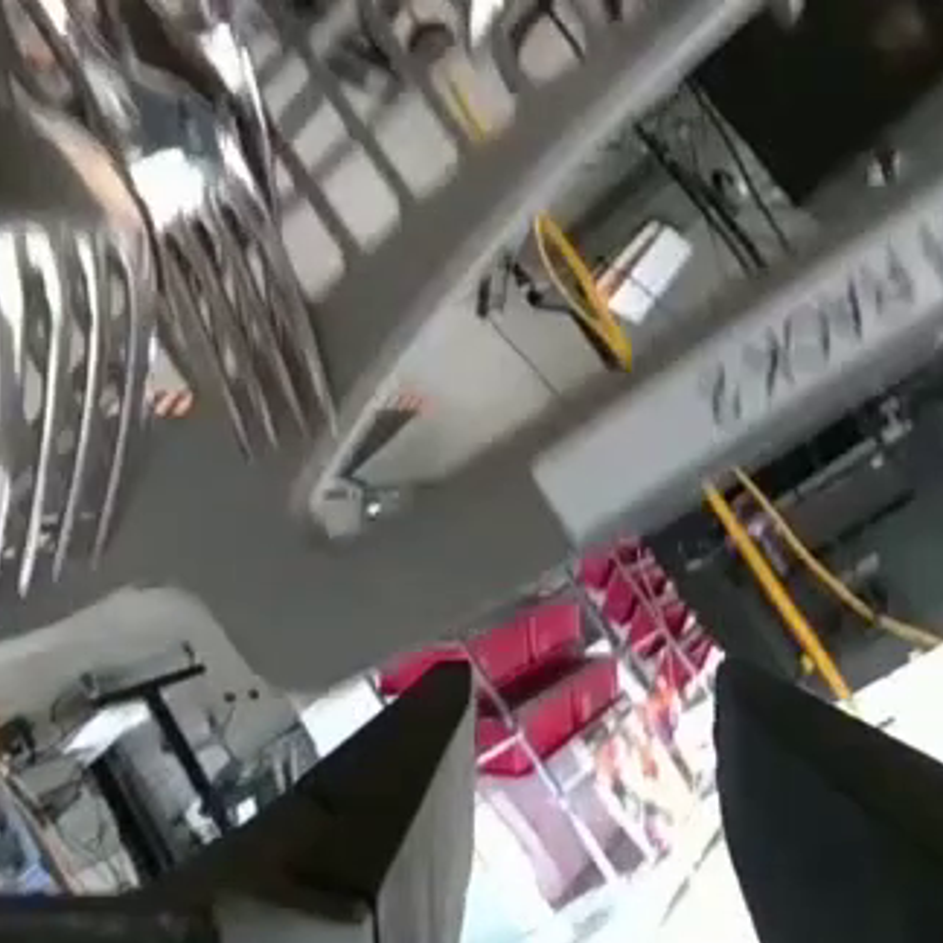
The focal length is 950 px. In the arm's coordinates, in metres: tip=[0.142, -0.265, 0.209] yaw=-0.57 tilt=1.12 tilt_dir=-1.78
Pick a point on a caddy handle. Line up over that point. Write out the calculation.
Caddy handle: pixel (929, 248)
Where the gripper would land: (183, 131)
Error right in the image ≈ 0.066 m
Error up in the image ≈ 0.004 m
Image right, in the arm's axes = (cos(yaw), sin(yaw)) = (cos(-0.57), sin(-0.57)) = (0.842, -0.540)
Image up, in the arm's axes = (-sin(yaw), cos(yaw)) = (0.540, 0.842)
Move = error right × image right + error up × image up = 0.066 × (0.842, -0.540) + 0.004 × (0.540, 0.842) = (0.058, -0.032) m
New position = tip + move = (0.142, -0.265) + (0.058, -0.032) = (0.200, -0.297) m
Length of the move = √(0.058² + (-0.032)²) = 0.066 m
Lined up before moving (within 0.02 m)? 0.066 ≥ 0.02, so no
